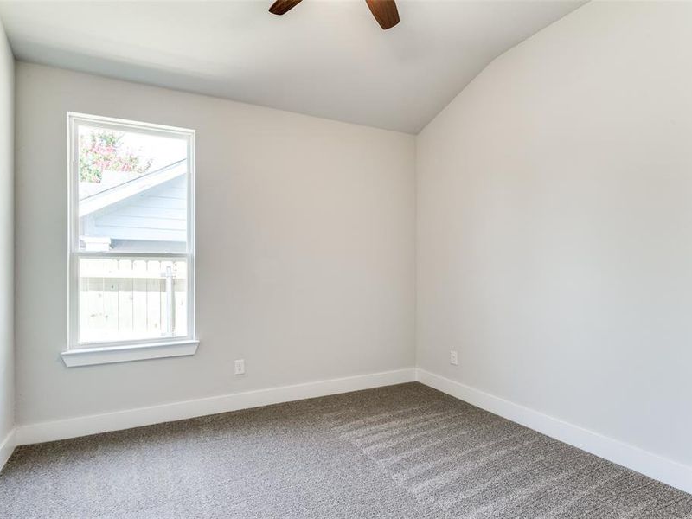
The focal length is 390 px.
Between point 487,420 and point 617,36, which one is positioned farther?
point 487,420

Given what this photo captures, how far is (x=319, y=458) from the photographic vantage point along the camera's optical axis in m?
2.38

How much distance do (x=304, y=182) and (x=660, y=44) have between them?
2.48 meters

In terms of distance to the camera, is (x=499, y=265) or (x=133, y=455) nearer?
(x=133, y=455)

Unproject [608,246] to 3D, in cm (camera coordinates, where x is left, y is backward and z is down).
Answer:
(-160, -242, -8)

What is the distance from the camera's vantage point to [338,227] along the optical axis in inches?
142

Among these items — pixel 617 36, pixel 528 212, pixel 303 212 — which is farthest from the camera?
pixel 303 212

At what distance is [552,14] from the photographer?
8.63 feet

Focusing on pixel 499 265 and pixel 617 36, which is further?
pixel 499 265

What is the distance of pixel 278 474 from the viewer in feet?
7.21

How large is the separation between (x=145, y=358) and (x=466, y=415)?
2.44 meters

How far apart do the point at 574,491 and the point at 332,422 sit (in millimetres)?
1551

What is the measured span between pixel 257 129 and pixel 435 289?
2151mm

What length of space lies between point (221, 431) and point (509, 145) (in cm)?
298

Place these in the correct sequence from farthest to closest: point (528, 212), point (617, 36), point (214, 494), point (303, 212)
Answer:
point (303, 212), point (528, 212), point (617, 36), point (214, 494)

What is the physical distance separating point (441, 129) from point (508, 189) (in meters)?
0.98

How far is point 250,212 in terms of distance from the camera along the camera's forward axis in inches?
125

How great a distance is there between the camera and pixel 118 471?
2.19m

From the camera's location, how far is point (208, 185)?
9.88ft

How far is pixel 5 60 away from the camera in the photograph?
2263 mm

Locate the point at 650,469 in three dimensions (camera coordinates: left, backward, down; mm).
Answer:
(-1683, -2203, 1162)

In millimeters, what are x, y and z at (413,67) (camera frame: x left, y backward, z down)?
(-519, -3063, -1496)

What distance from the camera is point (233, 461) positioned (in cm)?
233
